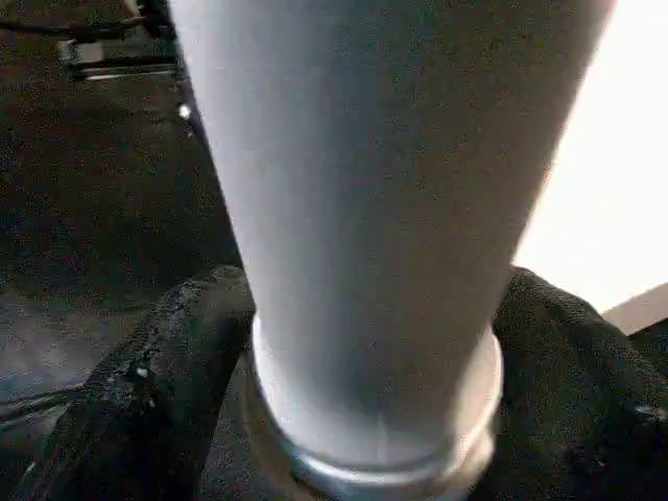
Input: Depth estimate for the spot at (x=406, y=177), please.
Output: approx. 0.042 m
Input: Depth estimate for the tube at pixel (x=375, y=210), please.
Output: approx. 0.044 m
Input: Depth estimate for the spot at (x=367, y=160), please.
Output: approx. 0.040 m
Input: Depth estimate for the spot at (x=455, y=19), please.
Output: approx. 0.033 m
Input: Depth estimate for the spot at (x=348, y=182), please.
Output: approx. 0.042 m
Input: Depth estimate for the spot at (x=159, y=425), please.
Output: approx. 0.062 m
